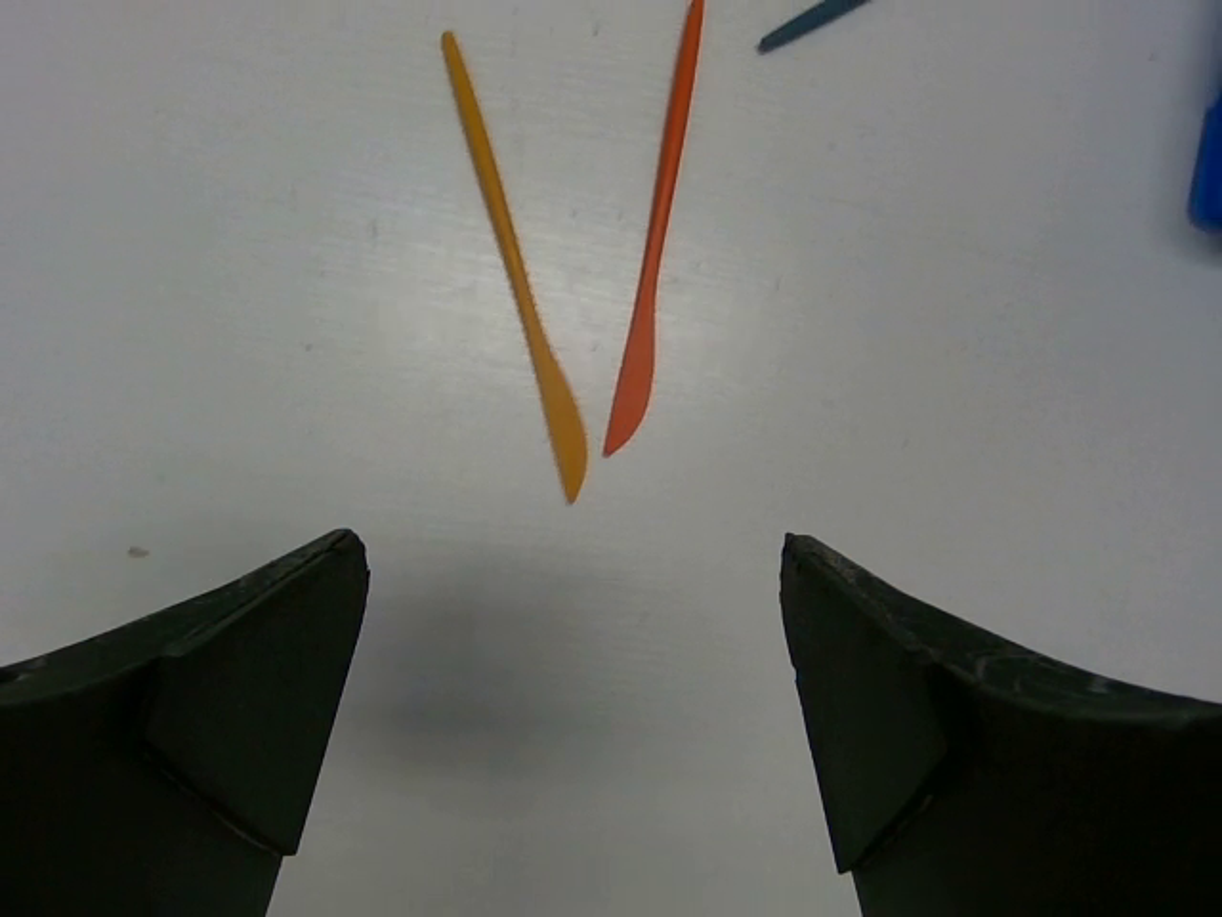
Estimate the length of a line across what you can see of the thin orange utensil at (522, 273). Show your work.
Physical size ≈ 17.6 cm
Opposite edges: (461, 52), (581, 485)
Size in pixels = sqrt((581 - 461)^2 + (485 - 52)^2) = 449 px
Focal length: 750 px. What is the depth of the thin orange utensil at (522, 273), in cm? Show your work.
Distance from the camera = focal length * physical size / size in pixels = 750 * 17.6 / 449 = 29.4 cm
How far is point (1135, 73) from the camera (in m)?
0.336
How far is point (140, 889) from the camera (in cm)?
8.1
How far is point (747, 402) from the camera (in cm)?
31.7
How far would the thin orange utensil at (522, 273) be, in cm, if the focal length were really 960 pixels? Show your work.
Distance from the camera = focal length * physical size / size in pixels = 960 * 17.6 / 449 = 37.6 cm
